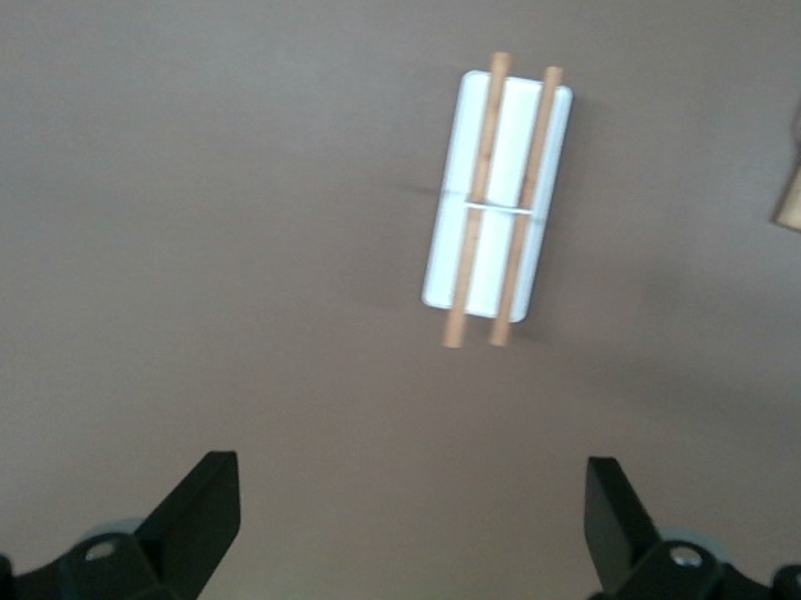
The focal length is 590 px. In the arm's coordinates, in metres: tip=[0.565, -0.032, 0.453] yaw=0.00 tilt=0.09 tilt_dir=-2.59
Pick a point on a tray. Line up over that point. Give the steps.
Tray: pixel (441, 262)
Going straight down, the gripper lands at: (468, 287)
Offset right in the picture ≈ -0.032 m
Offset up in the picture ≈ 0.009 m
Picture right, in the arm's axes = (cos(yaw), sin(yaw)) = (cos(0.00), sin(0.00)) = (1.000, 0.000)
Picture up, in the arm's axes = (-sin(yaw), cos(yaw)) = (0.000, 1.000)
Move = offset right × picture right + offset up × picture up = -0.032 × (1.000, 0.000) + 0.009 × (0.000, 1.000) = (-0.032, 0.009) m
Target = tip + move = (0.565, -0.032) + (-0.032, 0.009) = (0.533, -0.023) m
Distance to move = √((-0.032)² + 0.009²) = 0.033 m
Lined up before moving (within 0.02 m)? 0.033 ≥ 0.02, so no
